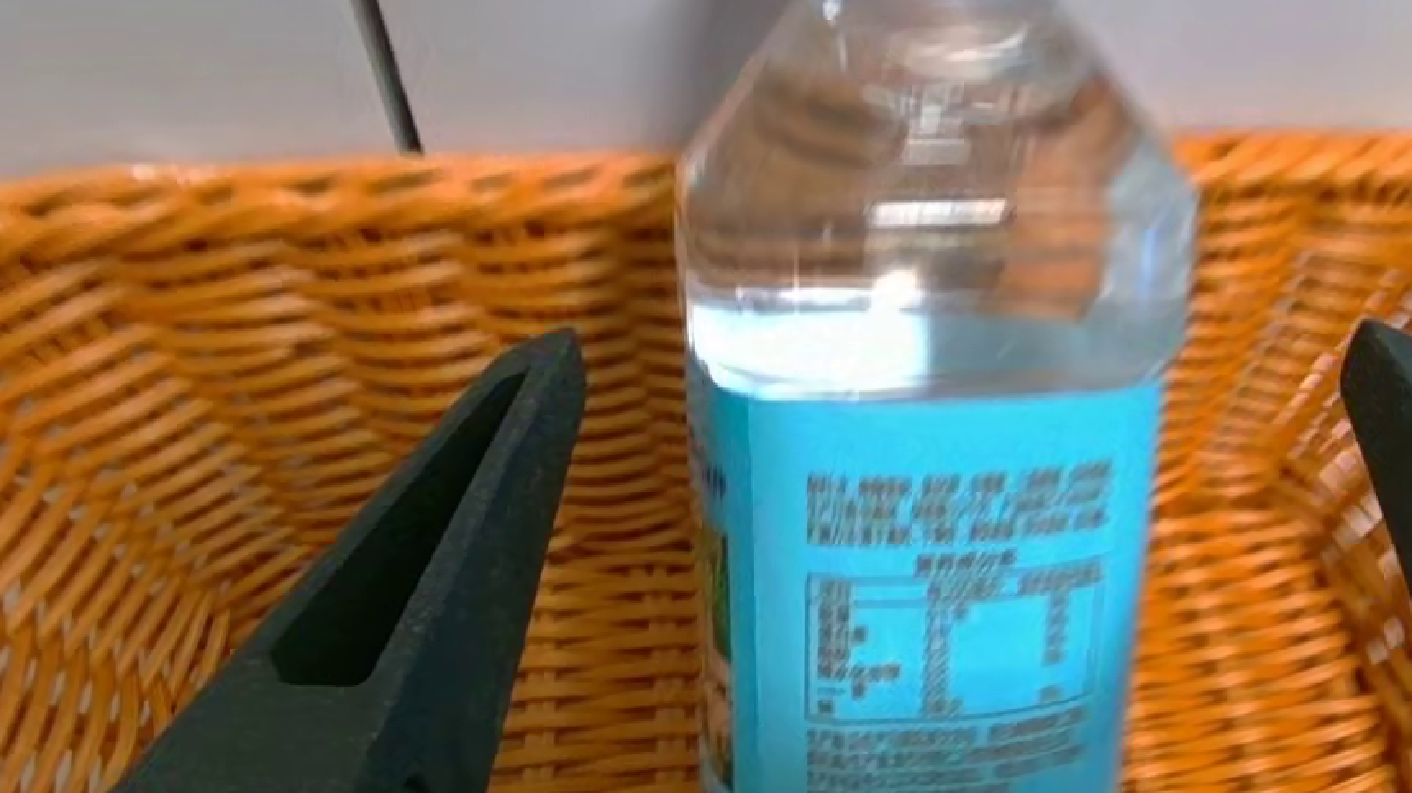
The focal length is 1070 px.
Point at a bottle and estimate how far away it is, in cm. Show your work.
Position in the image: (935, 197)
Edges: (687, 390), (1160, 390)
Size in the image = 1160 - 687 = 473 px
Real size ≈ 5.5 cm
Distance from the camera = focal length * real size / size in the image = 1070 * 5.5 / 473 = 12.4 cm
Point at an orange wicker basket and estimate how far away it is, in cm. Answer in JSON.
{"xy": [141, 361], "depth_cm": 16.9}
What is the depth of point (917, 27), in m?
0.122
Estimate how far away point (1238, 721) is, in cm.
21.7
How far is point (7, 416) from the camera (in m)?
0.160
